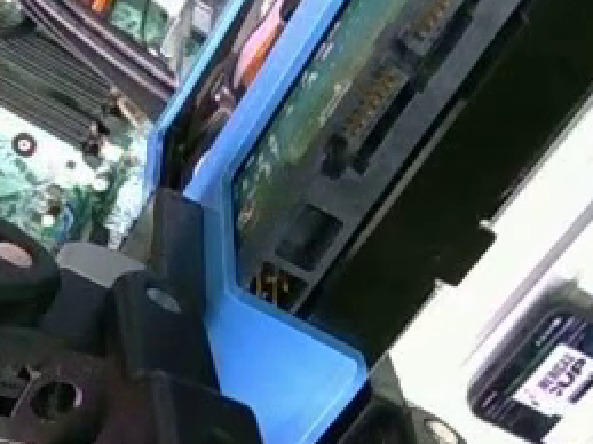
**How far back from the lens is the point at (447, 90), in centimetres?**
about 12.3 cm

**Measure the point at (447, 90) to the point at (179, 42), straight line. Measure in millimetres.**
about 290 mm

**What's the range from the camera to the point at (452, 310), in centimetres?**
about 48.8 cm

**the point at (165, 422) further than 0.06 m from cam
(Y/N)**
Y

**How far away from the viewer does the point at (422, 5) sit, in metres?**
about 0.124 m

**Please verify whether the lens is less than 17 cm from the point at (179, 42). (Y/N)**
N

